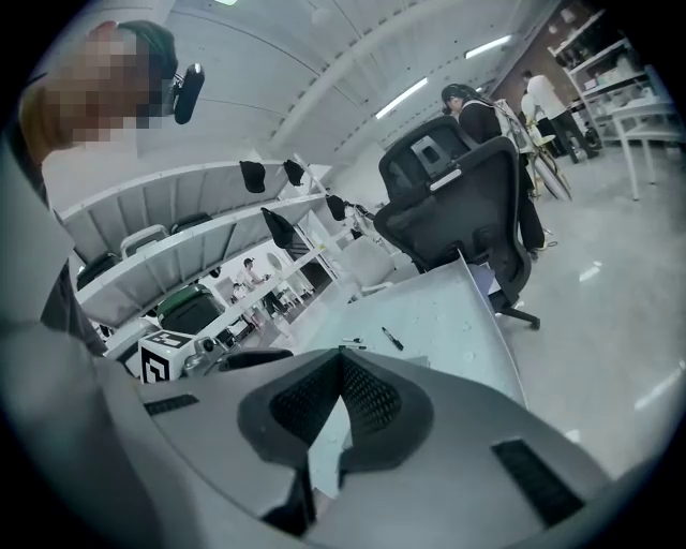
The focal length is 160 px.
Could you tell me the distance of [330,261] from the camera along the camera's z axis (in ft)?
6.54

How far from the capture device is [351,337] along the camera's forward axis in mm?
595

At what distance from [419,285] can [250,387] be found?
2.081ft

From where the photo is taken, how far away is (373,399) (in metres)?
0.07

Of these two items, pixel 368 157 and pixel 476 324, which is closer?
pixel 476 324

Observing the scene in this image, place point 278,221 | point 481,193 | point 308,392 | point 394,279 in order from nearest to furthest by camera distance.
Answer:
point 308,392
point 481,193
point 278,221
point 394,279

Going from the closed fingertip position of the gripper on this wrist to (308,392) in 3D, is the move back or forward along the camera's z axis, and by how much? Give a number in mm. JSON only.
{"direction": "back", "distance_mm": 38}

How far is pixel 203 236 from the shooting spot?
69.6 centimetres

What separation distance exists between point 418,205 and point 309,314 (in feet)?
3.75

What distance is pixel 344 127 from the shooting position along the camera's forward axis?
2.74 m

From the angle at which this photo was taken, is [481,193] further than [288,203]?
No

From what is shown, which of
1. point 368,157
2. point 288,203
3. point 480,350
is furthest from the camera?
point 368,157

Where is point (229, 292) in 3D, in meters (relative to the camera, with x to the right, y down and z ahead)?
(-3.560, 0.676, 4.450)

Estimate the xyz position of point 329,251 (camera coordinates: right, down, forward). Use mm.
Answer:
(-170, -235, 1955)

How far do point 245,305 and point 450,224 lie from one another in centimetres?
88.0

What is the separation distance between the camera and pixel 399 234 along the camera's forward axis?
21.24 inches

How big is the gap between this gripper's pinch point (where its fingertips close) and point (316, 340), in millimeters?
696

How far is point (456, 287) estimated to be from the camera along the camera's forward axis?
1.446 ft

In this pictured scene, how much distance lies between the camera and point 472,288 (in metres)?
0.38

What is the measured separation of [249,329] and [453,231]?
5.86 meters

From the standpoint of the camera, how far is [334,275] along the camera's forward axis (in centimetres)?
204.3

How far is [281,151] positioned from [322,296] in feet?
7.83

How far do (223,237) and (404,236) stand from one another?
41.10 inches

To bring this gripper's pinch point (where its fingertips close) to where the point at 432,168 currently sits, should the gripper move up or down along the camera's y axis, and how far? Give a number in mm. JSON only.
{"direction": "up", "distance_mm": 304}

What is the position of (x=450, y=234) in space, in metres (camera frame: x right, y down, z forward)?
(0.384, -0.130, 0.511)

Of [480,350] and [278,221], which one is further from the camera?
[278,221]

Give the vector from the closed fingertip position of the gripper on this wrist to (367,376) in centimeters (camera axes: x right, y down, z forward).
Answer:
(1.9, 0.1, -3.3)
